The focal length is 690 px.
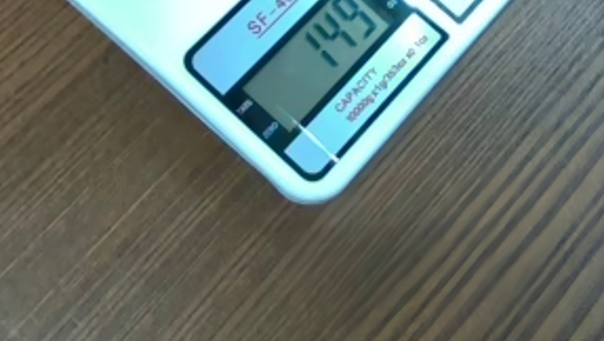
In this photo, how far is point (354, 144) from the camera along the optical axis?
208mm

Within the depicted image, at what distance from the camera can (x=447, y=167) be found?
22.6cm

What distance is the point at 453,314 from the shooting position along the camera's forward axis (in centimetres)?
21.5

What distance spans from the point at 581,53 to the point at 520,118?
0.035 m

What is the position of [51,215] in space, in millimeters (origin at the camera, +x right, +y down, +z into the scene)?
(-78, 14, 212)

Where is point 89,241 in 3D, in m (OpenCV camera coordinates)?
(-0.066, 0.022, 0.211)

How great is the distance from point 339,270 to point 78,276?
0.262ft

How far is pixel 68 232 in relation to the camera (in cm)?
21.1

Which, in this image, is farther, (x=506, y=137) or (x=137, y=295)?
(x=506, y=137)

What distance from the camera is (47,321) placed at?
0.204 metres

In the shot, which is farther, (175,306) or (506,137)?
(506,137)

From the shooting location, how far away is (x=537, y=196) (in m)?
0.226

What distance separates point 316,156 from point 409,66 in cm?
4.3

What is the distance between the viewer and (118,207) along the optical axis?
21.4 cm

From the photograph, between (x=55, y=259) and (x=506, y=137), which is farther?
(x=506, y=137)

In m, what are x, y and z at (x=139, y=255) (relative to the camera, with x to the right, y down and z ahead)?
(-0.050, 0.026, 0.211)

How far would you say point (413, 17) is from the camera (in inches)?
8.64

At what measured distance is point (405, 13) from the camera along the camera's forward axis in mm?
219

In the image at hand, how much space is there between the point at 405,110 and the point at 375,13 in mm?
33

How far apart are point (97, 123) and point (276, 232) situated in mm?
68

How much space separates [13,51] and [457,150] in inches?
5.95
